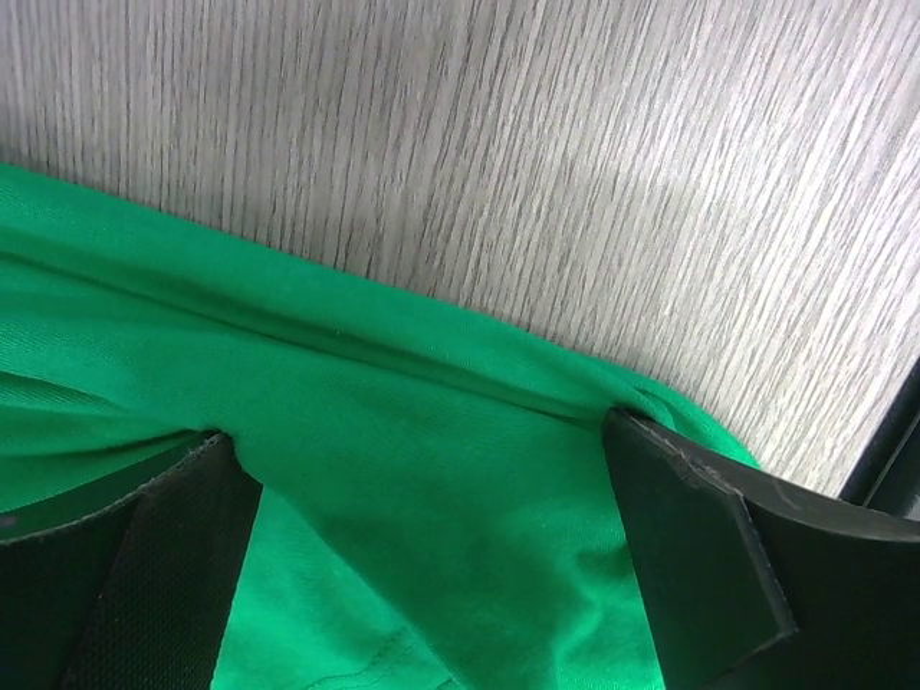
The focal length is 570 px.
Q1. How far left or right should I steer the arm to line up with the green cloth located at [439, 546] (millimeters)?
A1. Left by 3 mm.

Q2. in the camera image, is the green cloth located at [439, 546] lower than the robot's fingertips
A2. Yes.

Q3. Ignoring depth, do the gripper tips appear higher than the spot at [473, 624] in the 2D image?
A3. Yes.

